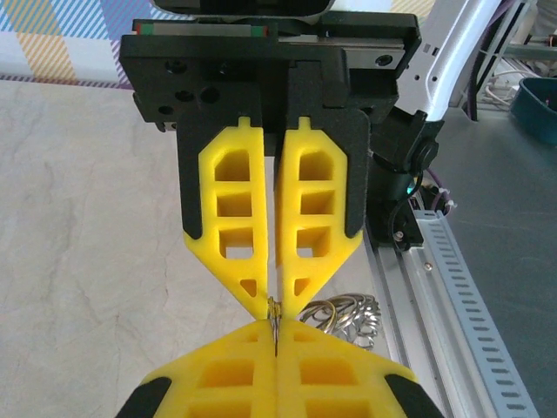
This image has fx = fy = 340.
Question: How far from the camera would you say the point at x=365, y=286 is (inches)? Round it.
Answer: 16 in

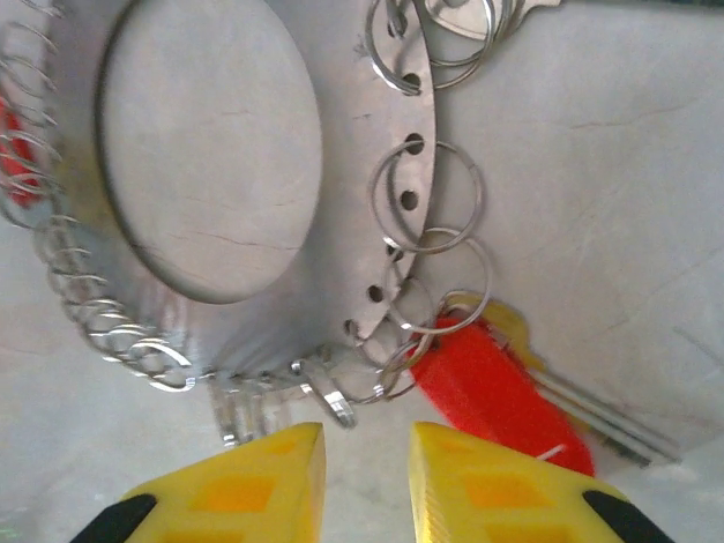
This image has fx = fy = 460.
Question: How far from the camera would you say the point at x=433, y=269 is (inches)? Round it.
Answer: 4 in

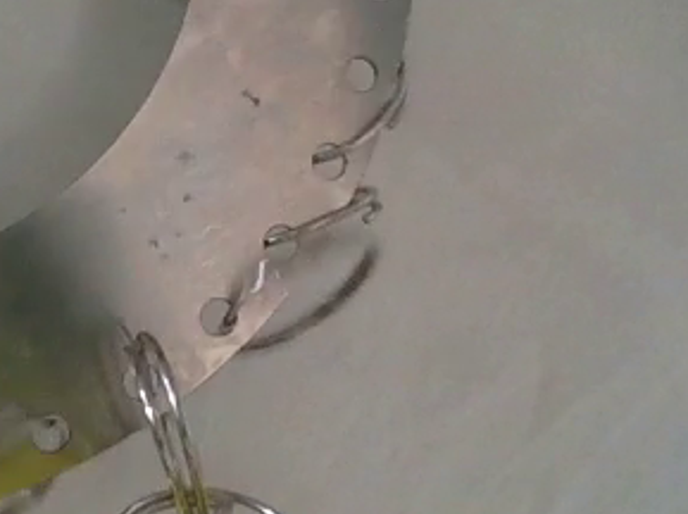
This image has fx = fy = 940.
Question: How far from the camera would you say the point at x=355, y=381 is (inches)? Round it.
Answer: 6 in

